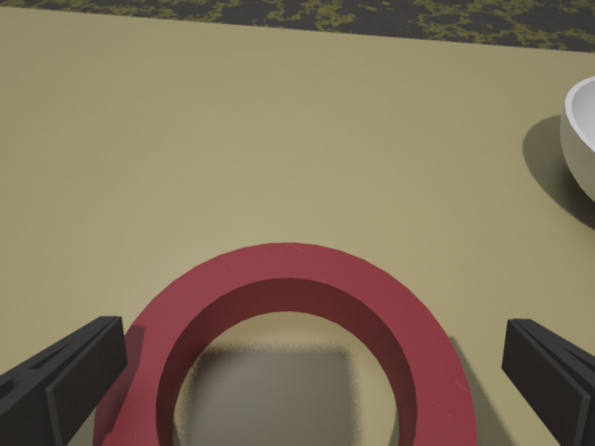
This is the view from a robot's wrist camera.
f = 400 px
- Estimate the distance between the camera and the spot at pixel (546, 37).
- 1788 millimeters
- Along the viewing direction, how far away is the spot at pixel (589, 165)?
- 180 millimeters
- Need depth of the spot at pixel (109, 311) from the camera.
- 161 millimeters
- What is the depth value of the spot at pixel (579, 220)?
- 203 millimeters
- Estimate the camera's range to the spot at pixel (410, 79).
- 292 millimeters
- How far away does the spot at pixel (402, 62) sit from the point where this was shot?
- 310 millimeters
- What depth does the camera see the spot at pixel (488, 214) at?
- 204 millimeters
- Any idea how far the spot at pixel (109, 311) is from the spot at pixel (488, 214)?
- 181 millimeters
